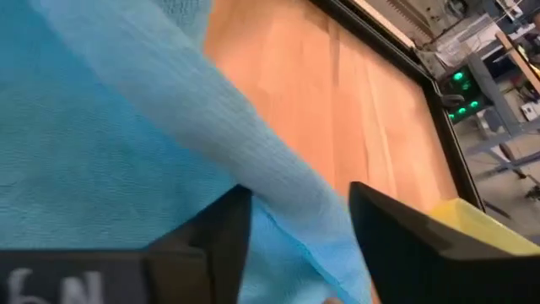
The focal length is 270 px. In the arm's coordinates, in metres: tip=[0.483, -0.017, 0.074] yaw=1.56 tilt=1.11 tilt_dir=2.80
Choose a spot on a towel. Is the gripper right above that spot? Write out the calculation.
Towel: at (278, 194)
Spot straight below the gripper: (298, 198)
Offset right in the picture ≈ -0.010 m
Offset up in the picture ≈ -0.002 m
Picture right, in the arm's axes = (cos(yaw), sin(yaw)) = (cos(1.56), sin(1.56)) = (0.011, 1.000)
Picture up, in the arm's axes = (-sin(yaw), cos(yaw)) = (-1.000, 0.011)
Move = offset right × picture right + offset up × picture up = -0.010 × (0.011, 1.000) + (-0.002) × (-1.000, 0.011) = (0.002, -0.010) m
New position = tip + move = (0.483, -0.017) + (0.002, -0.010) = (0.485, -0.027) m
Distance to move = √(0.002² + (-0.010)²) = 0.010 m
Lined up (within 0.02 m)? 0.010 < 0.02, so yes
